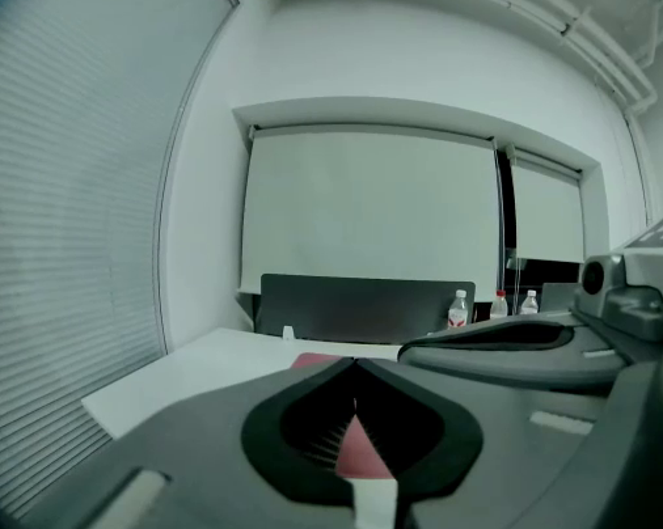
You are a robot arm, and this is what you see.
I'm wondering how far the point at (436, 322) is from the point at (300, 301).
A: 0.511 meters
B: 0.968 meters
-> A: 0.511 meters
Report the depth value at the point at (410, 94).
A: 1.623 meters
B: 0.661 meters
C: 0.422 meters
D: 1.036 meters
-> B: 0.661 meters
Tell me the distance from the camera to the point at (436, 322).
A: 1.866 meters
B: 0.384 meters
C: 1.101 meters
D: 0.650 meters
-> D: 0.650 meters
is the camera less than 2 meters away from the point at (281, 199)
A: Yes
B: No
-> A: Yes
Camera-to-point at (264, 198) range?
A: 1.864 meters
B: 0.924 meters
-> B: 0.924 meters
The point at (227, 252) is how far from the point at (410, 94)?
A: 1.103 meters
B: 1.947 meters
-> A: 1.103 meters
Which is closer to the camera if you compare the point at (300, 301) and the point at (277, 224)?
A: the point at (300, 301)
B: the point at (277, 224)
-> A: the point at (300, 301)
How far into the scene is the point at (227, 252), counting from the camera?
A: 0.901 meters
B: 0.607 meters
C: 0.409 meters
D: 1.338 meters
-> A: 0.901 meters
